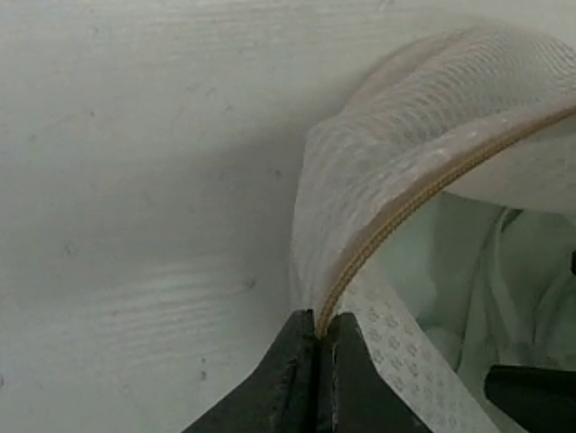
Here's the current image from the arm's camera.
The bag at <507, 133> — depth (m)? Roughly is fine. About 0.16 meters.
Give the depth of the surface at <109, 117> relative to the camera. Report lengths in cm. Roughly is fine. About 23 centimeters.
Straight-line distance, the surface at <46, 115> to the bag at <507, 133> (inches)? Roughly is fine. About 6 inches.
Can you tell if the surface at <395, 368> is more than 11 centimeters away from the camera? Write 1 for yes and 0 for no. 1
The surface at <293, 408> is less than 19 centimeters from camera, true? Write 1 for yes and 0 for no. 1
